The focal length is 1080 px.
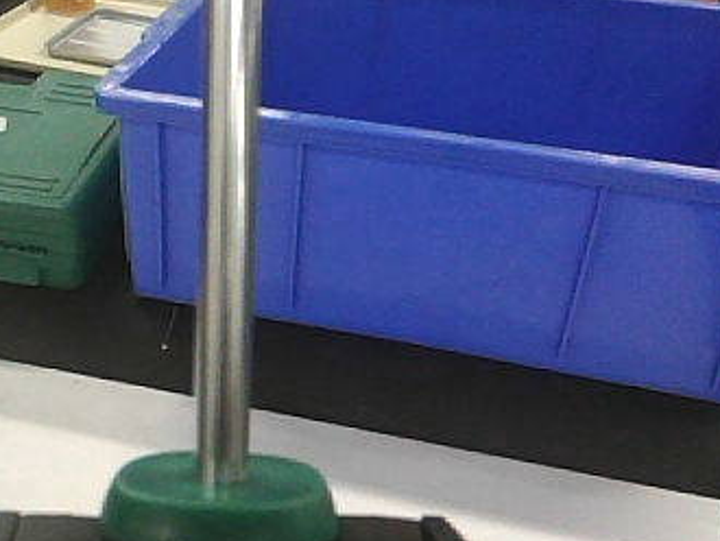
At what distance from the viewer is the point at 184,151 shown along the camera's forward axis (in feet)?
2.43

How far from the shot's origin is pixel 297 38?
102.3cm

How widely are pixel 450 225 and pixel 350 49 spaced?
345mm

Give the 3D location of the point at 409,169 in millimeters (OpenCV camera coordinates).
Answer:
(31, -66, 714)

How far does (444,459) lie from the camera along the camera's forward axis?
0.76m

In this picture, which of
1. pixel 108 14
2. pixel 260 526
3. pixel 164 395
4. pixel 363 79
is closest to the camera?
pixel 260 526

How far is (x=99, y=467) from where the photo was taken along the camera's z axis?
2.336 ft

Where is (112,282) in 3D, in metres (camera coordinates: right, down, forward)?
(-0.193, 0.009, 0.829)

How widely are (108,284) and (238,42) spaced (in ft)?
2.13

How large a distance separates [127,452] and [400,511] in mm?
189

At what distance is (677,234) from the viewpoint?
0.71 meters

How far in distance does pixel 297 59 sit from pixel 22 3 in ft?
1.68

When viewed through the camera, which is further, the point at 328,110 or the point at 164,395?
the point at 328,110

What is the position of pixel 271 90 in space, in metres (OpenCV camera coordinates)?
(-0.086, -0.174, 1.049)

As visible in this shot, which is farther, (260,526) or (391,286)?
(391,286)

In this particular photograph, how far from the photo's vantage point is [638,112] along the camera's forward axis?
1.00m

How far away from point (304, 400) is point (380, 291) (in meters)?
0.10

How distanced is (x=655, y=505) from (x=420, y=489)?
0.503ft

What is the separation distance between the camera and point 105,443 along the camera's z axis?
73.4 centimetres

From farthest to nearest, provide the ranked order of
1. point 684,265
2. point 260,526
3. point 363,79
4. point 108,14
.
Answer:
1. point 108,14
2. point 363,79
3. point 684,265
4. point 260,526

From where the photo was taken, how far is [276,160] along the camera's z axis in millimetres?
730

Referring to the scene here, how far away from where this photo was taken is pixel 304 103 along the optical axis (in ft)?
3.45
